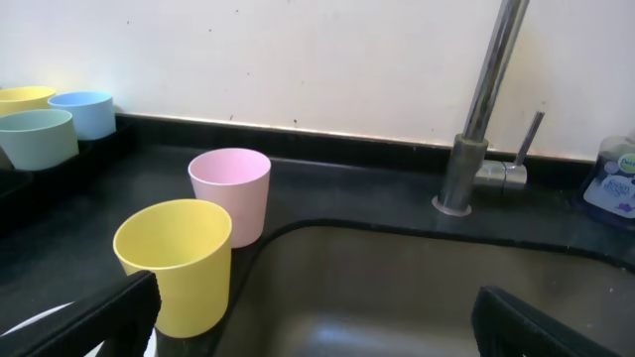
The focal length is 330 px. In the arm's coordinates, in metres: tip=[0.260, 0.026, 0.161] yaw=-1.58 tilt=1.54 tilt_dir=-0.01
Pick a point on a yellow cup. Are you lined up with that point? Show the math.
Yellow cup: at (173, 242)
Spot straight below the gripper: below the image
Error right in the image ≈ -0.118 m
Error up in the image ≈ 0.137 m
Image right, in the arm's axes = (cos(yaw), sin(yaw)) = (cos(-1.58), sin(-1.58)) = (-0.009, -1.000)
Image up, in the arm's axes = (-sin(yaw), cos(yaw)) = (1.000, -0.009)
Move = error right × image right + error up × image up = -0.118 × (-0.009, -1.000) + 0.137 × (1.000, -0.009) = (0.138, 0.117) m
Target = tip + move = (0.260, 0.026) + (0.138, 0.117) = (0.398, 0.143) m
Distance to move = √(0.138² + 0.117²) = 0.181 m
Lined up (within 0.02 m)? 0.181 ≥ 0.02, so no
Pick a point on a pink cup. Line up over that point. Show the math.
Pink cup: at (228, 172)
Spot straight below the gripper: below the image
Error right in the image ≈ -0.095 m
Error up in the image ≈ 0.235 m
Image right, in the arm's axes = (cos(yaw), sin(yaw)) = (cos(-1.58), sin(-1.58)) = (-0.009, -1.000)
Image up, in the arm's axes = (-sin(yaw), cos(yaw)) = (1.000, -0.009)
Move = error right × image right + error up × image up = -0.095 × (-0.009, -1.000) + 0.235 × (1.000, -0.009) = (0.236, 0.093) m
Target = tip + move = (0.260, 0.026) + (0.236, 0.093) = (0.496, 0.119) m
Distance to move = √(0.236² + 0.093²) = 0.254 m
Lined up before the move (within 0.02 m)? 0.254 ≥ 0.02, so no
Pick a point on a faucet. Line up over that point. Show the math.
Faucet: at (470, 172)
Spot straight below the gripper: below the image
Error right in the image ≈ 0.179 m
Error up in the image ≈ 0.273 m
Image right, in the arm's axes = (cos(yaw), sin(yaw)) = (cos(-1.58), sin(-1.58)) = (-0.009, -1.000)
Image up, in the arm's axes = (-sin(yaw), cos(yaw)) = (1.000, -0.009)
Move = error right × image right + error up × image up = 0.179 × (-0.009, -1.000) + 0.273 × (1.000, -0.009) = (0.271, -0.181) m
Target = tip + move = (0.260, 0.026) + (0.271, -0.181) = (0.531, -0.155) m
Distance to move = √(0.271² + (-0.181)²) = 0.326 m
Lined up before the move (within 0.02 m)? 0.326 ≥ 0.02, so no
